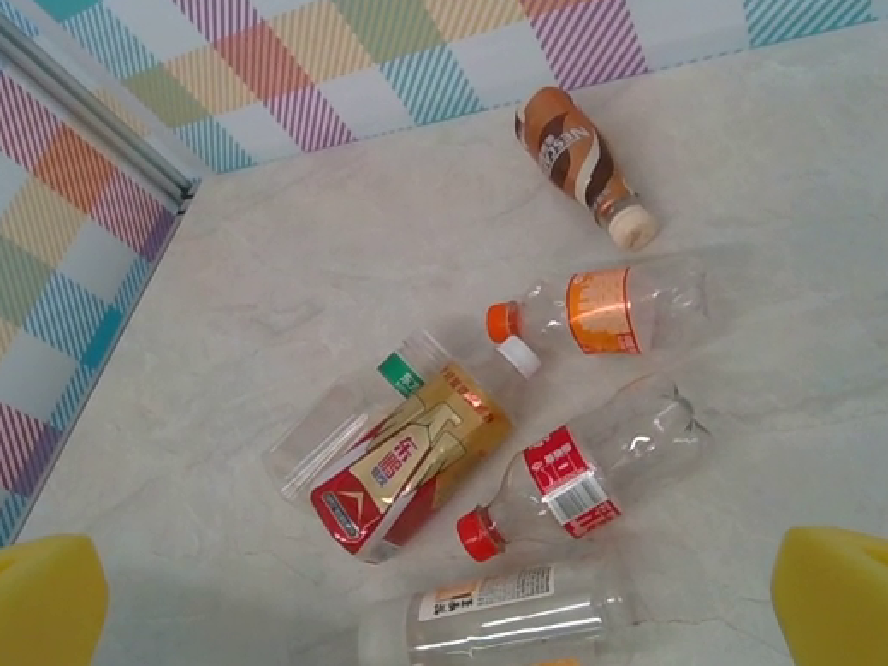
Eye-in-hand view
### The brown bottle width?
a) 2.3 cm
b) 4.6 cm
b

